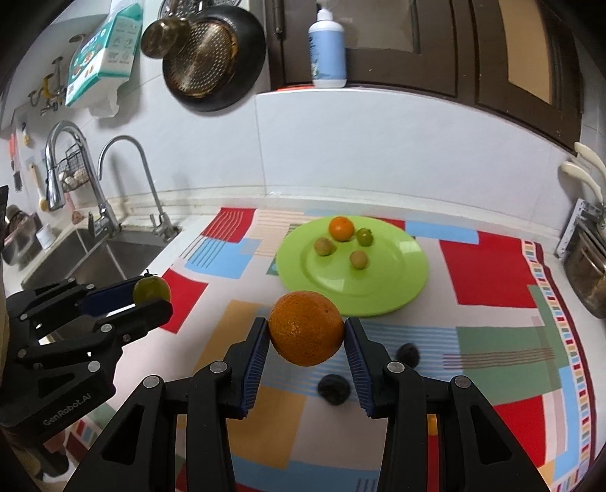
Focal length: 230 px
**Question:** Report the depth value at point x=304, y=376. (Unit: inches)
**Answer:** 8.4

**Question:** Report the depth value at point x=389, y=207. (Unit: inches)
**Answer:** 15.6

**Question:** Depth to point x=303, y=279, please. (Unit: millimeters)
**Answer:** 305

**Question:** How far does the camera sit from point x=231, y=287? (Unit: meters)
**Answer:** 0.314

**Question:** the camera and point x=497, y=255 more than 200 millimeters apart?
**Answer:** yes

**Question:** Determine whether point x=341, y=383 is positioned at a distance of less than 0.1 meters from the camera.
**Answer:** no

